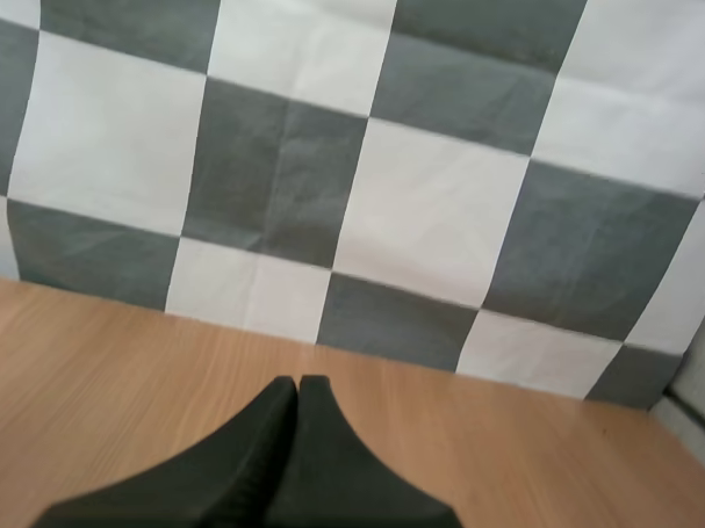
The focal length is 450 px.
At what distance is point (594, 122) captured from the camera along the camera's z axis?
41.2 centimetres

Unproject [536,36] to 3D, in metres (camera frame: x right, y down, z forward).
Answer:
(0.162, -0.201, 0.398)

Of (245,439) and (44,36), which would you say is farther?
(44,36)

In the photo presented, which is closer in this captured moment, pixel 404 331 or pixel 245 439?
pixel 245 439

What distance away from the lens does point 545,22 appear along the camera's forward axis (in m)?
0.394

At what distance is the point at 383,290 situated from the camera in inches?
18.37

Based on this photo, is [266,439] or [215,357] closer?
[266,439]

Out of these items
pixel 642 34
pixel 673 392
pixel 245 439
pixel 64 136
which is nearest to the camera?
pixel 245 439

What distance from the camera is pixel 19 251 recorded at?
17.30 inches

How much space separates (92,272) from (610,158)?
51.0cm

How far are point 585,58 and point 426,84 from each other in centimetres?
14.1

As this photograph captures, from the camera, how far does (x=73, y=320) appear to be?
15.87 inches

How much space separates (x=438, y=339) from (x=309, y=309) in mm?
141

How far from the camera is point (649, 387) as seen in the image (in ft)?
1.631

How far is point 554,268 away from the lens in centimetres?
44.6

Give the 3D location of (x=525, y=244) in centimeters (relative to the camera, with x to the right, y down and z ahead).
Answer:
(17.0, -1.9, 44.2)

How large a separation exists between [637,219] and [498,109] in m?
0.169

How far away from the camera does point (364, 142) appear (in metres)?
0.433

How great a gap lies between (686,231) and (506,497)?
0.300m

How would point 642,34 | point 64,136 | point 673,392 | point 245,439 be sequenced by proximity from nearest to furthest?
1. point 245,439
2. point 642,34
3. point 64,136
4. point 673,392

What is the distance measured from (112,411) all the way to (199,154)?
24.4 centimetres

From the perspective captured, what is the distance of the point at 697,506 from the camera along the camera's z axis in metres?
0.388

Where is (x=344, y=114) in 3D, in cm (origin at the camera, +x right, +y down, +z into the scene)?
(-0.8, -14.2, 42.8)
